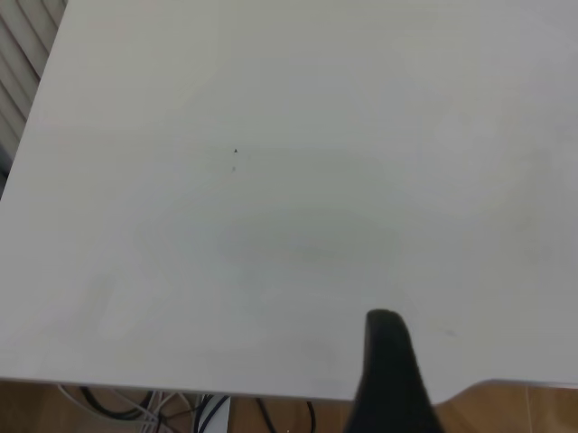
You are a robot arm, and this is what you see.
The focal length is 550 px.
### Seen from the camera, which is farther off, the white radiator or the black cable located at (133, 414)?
the black cable

